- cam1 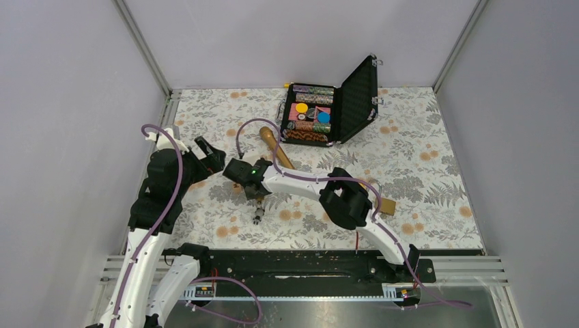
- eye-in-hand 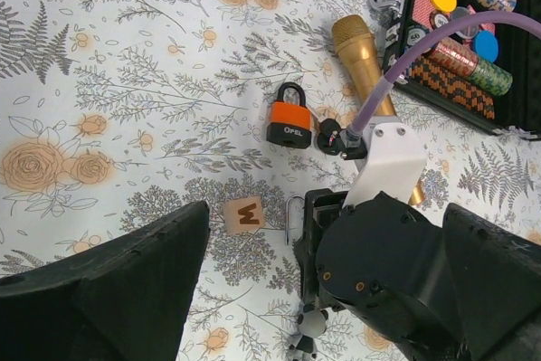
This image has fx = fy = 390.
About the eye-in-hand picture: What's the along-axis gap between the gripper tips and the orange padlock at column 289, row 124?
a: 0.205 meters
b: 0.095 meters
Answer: a
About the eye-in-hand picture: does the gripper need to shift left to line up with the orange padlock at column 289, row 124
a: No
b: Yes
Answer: b
